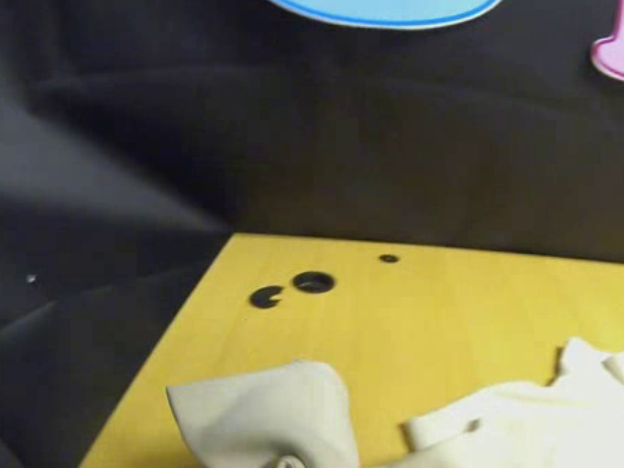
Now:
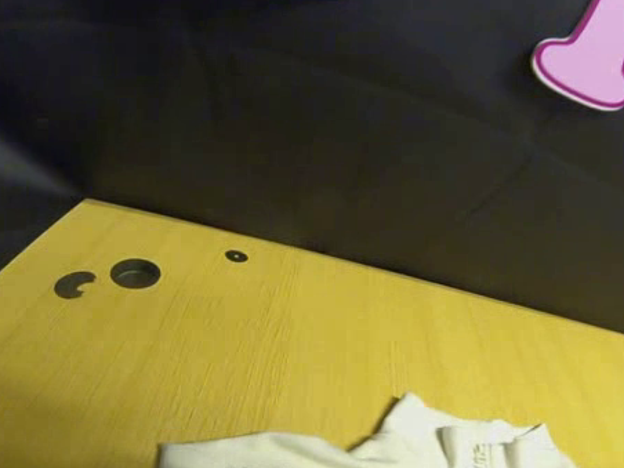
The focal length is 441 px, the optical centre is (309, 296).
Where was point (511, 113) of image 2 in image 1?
[586, 101]
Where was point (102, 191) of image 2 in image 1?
[252, 223]
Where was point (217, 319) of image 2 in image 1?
[404, 305]
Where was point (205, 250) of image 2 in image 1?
[361, 258]
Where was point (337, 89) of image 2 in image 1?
[458, 103]
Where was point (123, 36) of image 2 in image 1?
[271, 78]
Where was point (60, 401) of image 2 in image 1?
hidden
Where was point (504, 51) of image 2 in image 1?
[571, 54]
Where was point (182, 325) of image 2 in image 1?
[378, 313]
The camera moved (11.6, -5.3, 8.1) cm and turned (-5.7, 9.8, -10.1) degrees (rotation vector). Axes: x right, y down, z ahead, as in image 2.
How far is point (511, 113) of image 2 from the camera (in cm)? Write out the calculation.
Same point in image 1: (586, 101)
Lens distortion: too large to triangulate
Estimated depth: about 35.9 cm
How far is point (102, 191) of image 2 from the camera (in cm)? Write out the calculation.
Same point in image 1: (252, 223)
Lens distortion: too large to triangulate
Estimated depth: about 53.1 cm
